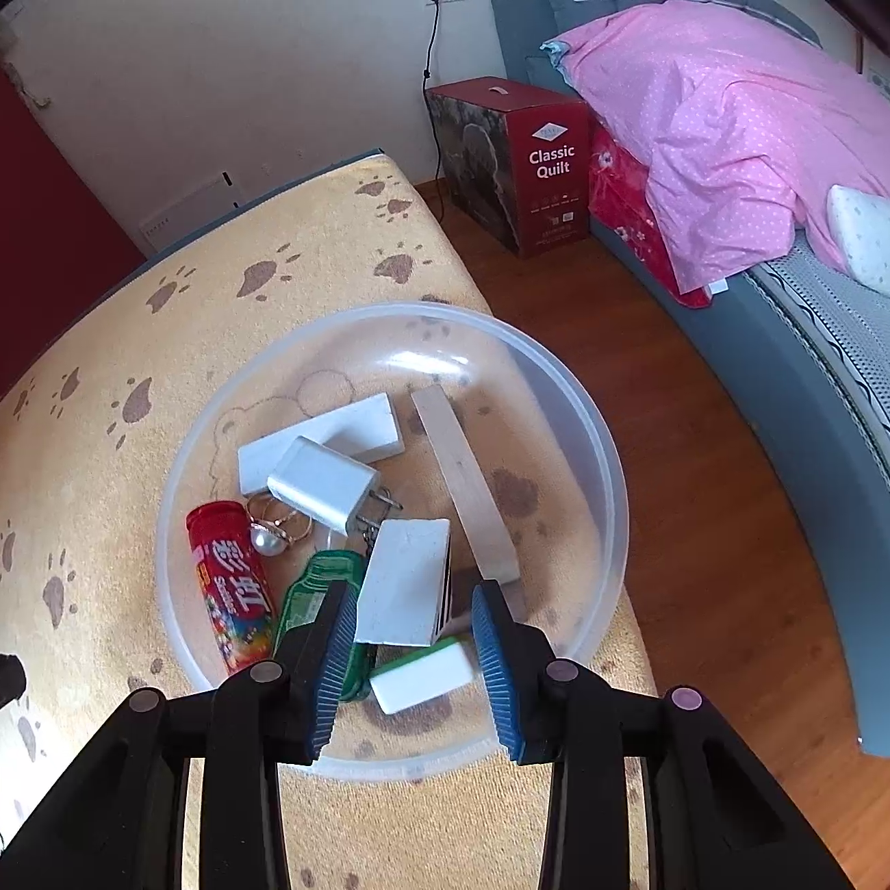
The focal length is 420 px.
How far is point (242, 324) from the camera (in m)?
0.289
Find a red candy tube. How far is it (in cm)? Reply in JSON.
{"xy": [230, 582], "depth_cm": 18.0}
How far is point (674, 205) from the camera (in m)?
0.713
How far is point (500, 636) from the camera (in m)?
0.091
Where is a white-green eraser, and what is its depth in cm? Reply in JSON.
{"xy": [422, 675], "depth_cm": 14.8}
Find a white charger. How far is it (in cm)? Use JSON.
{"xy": [322, 490], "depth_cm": 17.8}
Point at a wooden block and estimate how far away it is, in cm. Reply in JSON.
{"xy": [466, 480], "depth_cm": 16.2}
